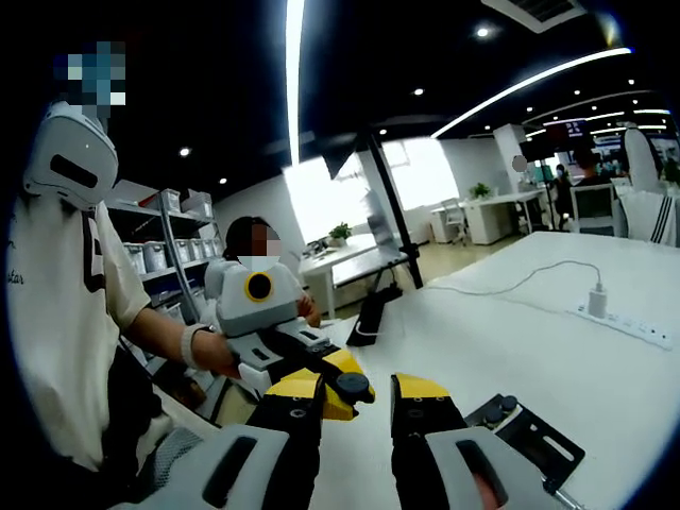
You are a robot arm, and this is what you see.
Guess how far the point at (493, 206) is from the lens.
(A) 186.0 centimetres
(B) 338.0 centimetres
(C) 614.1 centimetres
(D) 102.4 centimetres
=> (B)
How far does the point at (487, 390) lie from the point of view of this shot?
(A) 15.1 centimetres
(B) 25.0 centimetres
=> (B)
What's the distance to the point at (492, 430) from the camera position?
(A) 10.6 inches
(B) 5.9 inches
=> (B)
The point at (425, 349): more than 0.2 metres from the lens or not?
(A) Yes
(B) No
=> (A)
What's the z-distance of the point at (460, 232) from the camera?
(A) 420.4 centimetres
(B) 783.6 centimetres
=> (A)
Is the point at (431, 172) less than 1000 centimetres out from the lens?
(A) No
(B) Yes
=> (B)
